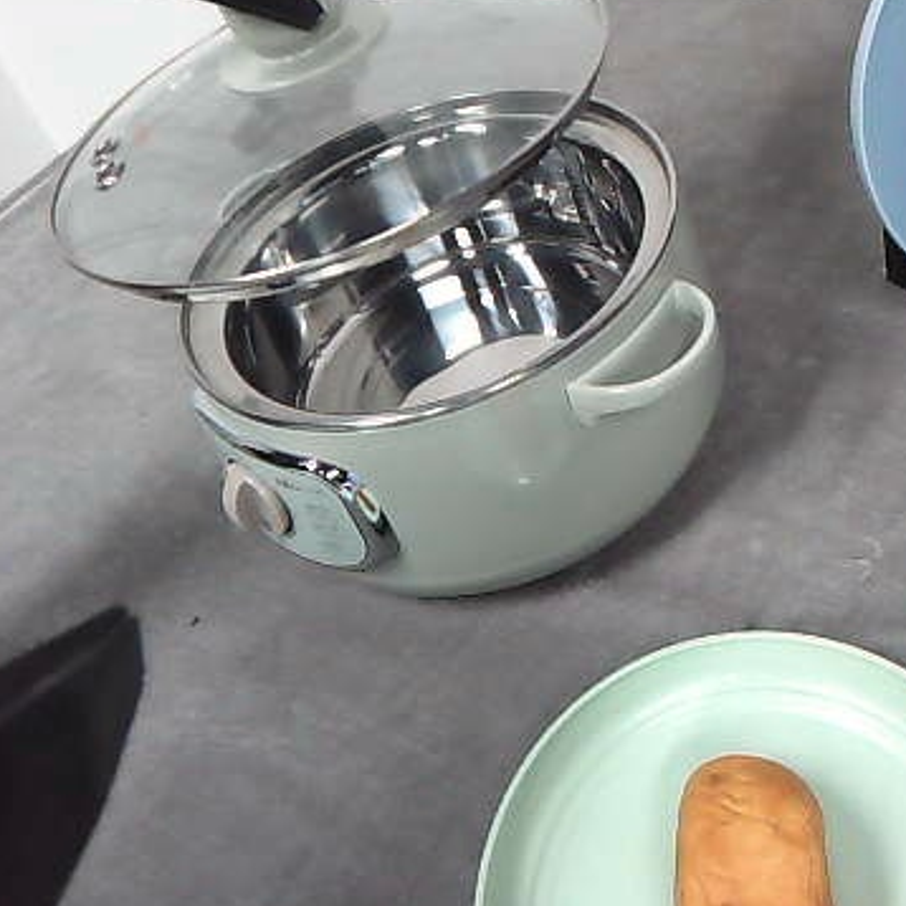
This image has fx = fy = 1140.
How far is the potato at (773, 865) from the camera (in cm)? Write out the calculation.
Physical size ≈ 4.9 cm
Opposite edges: (676, 865), (826, 865)
Apparent size = 826 − 676 = 150 px
Depth = focal length × physical size / apparent size = 1140 × 4.9 / 150 = 37.2 cm
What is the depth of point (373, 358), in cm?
59.8
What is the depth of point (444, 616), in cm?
53.9
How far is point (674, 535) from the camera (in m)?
0.539
